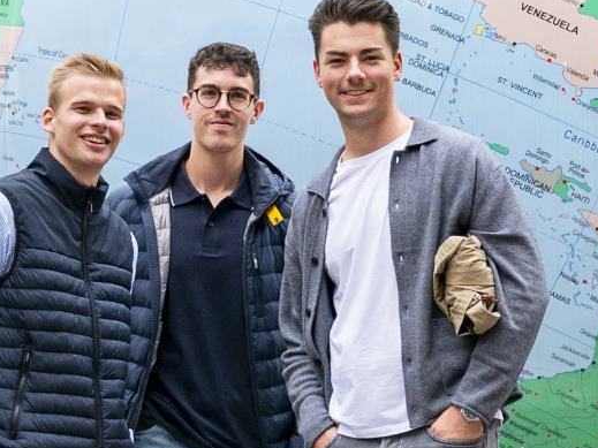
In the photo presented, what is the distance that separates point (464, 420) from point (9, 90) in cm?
205

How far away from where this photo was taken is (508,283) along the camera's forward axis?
235 centimetres

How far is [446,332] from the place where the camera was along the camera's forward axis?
2385 mm

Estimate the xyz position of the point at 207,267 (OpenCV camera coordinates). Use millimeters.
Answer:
(-225, 108, 2965)

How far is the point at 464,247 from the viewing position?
91.6 inches

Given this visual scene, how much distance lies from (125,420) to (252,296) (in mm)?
486

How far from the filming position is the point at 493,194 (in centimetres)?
239

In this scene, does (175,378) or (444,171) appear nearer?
(444,171)

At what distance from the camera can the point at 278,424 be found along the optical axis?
9.65 feet

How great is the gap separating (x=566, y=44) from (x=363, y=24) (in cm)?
84

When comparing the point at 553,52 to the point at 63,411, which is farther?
the point at 553,52

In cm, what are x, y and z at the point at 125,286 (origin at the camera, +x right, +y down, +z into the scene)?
(-39, 14, 272)

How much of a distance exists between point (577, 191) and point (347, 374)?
1019mm

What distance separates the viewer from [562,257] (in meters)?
3.17

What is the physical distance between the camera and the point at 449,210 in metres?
2.41

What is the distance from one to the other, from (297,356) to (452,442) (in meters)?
0.48

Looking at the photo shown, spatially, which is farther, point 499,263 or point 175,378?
point 175,378

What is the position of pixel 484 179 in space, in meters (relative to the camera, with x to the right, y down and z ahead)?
(0.37, -0.09, 2.40)

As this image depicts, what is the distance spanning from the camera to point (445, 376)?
7.76ft

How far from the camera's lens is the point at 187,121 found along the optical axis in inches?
135

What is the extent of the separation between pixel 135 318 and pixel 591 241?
122 cm
